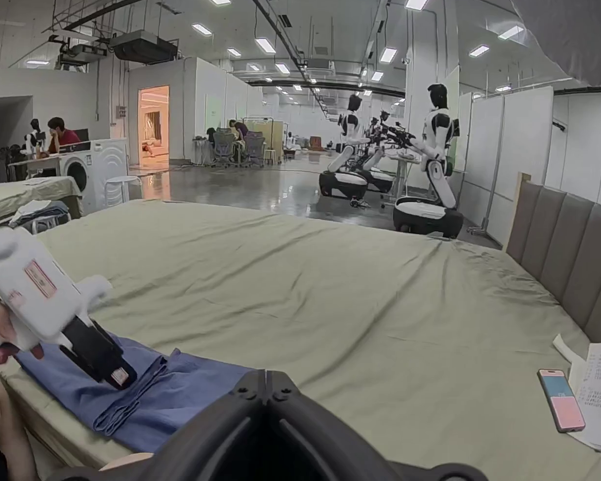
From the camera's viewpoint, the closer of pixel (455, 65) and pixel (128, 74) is pixel (455, 65).
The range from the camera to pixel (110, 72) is 562 centimeters.
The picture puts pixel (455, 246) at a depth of 110 centimeters.
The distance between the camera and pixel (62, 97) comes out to 482 centimeters.
